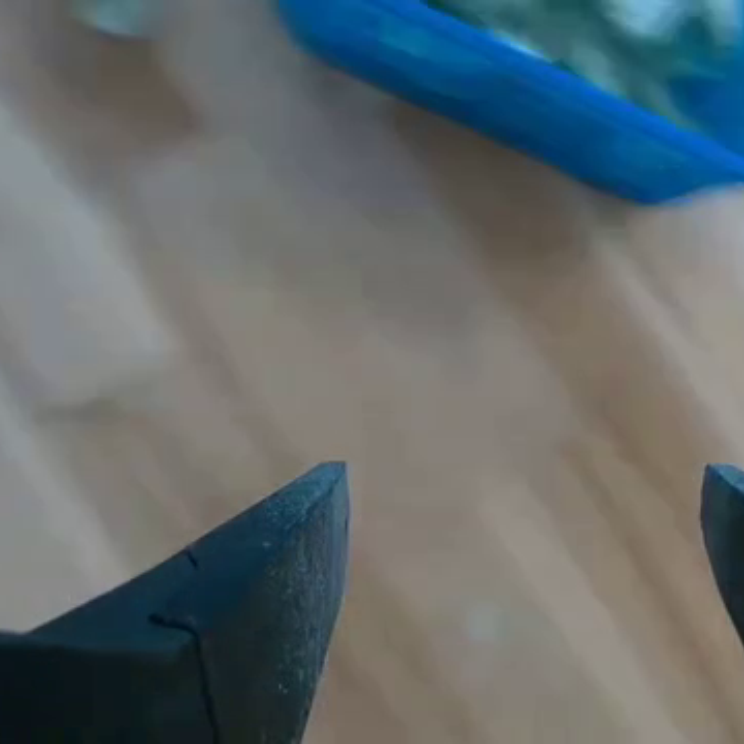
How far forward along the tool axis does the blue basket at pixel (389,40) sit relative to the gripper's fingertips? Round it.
10 centimetres forward.
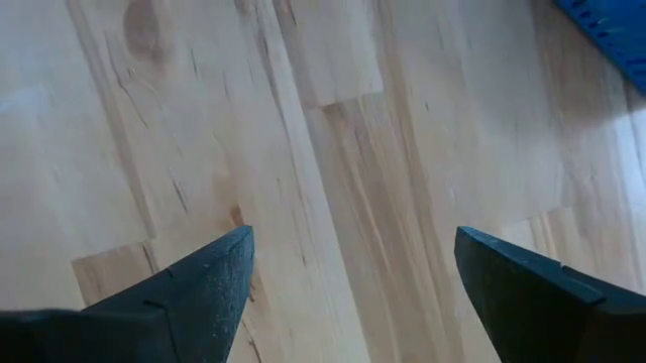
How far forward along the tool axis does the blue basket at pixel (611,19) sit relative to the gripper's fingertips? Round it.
8 centimetres forward.
